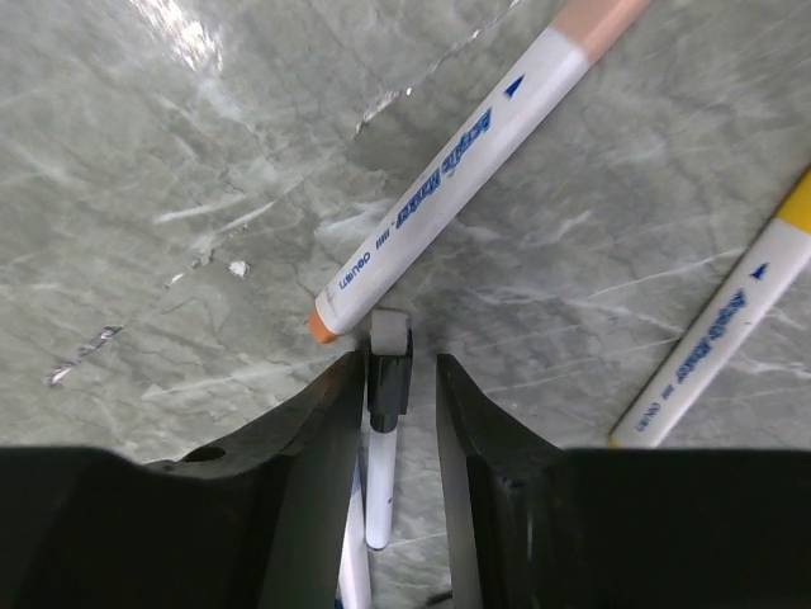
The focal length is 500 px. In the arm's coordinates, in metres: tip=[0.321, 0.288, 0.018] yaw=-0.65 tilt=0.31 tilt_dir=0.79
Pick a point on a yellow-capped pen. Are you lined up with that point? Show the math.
Yellow-capped pen: at (776, 259)
Going straight down, the gripper lands at: (397, 363)
Error right in the picture ≈ 0.100 m
Error up in the picture ≈ 0.035 m
Picture right, in the arm's axes = (cos(yaw), sin(yaw)) = (cos(-0.65), sin(-0.65)) = (0.796, -0.605)
Picture up, in the arm's axes = (-sin(yaw), cos(yaw)) = (0.605, 0.796)
Move = error right × picture right + error up × picture up = 0.100 × (0.796, -0.605) + 0.035 × (0.605, 0.796) = (0.101, -0.033) m
Target = tip + move = (0.321, 0.288) + (0.101, -0.033) = (0.422, 0.255) m
Length of the move = √(0.101² + (-0.033)²) = 0.106 m
Lined up (within 0.02 m)? 0.106 ≥ 0.02, so no
